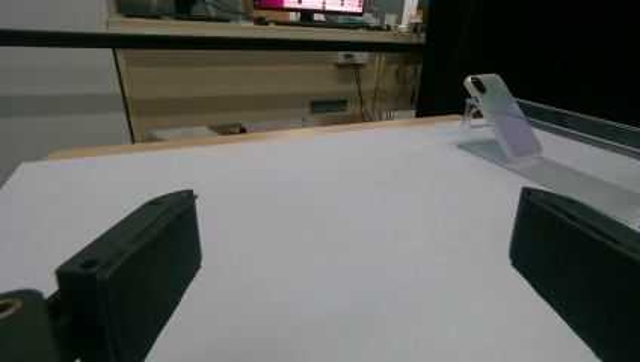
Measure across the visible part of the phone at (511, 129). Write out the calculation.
True size ~ 14.8 cm
Endpoints: (479, 75), (529, 159)
Size in the image = sqrt((529 - 479)**2 + (159 - 75)**2) = 98 px
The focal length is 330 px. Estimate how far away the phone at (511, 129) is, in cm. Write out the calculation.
Distance from the camera = focal length * true size / size in the image = 330 * 14.8 / 98 = 49.8 cm
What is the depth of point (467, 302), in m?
0.221
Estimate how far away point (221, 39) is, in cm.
104.4
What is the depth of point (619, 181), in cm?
40.0
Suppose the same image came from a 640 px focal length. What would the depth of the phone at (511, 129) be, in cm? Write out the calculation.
Distance from the camera = focal length * true size / size in the image = 640 * 14.8 / 98 = 96.7 cm
